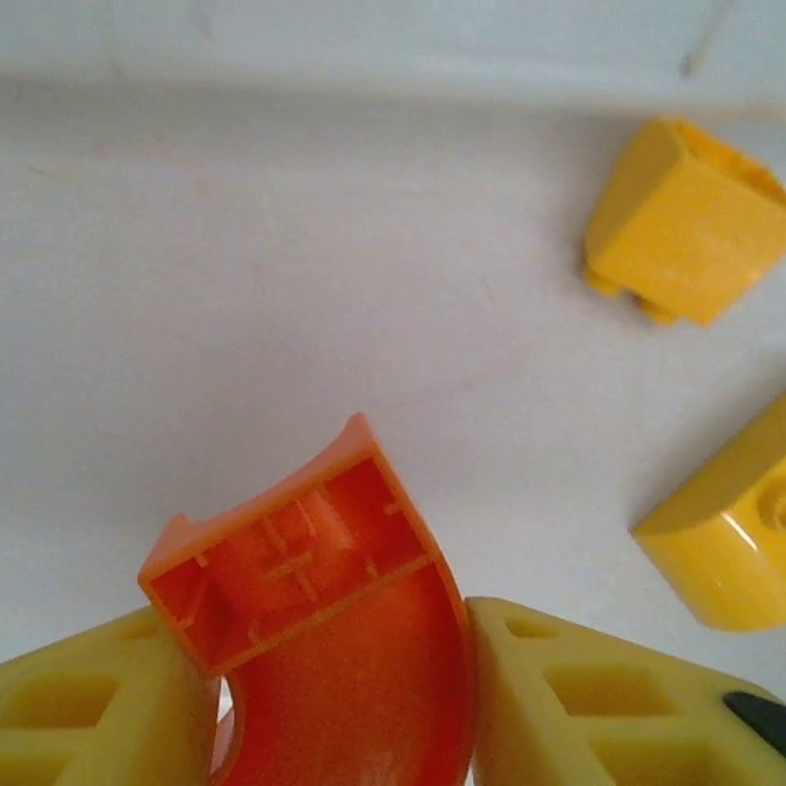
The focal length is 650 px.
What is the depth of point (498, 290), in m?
0.152
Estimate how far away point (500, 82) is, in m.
0.120
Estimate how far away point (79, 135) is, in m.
0.141
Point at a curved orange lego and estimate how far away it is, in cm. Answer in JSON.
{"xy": [315, 593], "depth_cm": 7.3}
